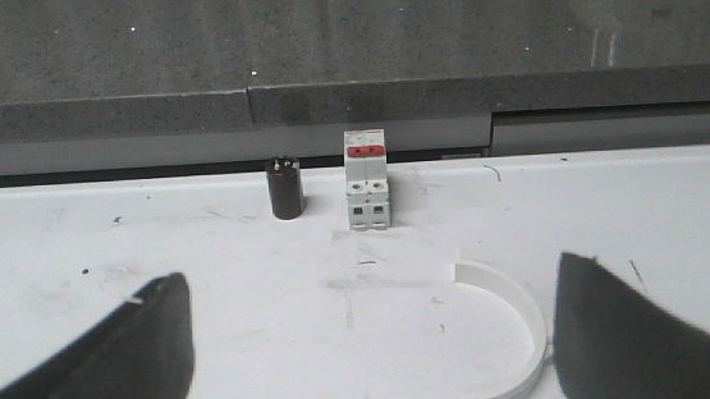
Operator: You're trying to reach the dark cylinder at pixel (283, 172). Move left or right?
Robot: Left
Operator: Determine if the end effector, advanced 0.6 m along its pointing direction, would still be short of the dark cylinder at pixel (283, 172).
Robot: No
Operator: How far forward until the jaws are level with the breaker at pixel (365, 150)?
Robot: Roughly 0.387 m
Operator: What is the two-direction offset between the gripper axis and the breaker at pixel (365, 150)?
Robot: Left by 0.006 m and down by 0.115 m
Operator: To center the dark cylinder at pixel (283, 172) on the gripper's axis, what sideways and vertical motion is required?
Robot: Left by 0.076 m and down by 0.139 m
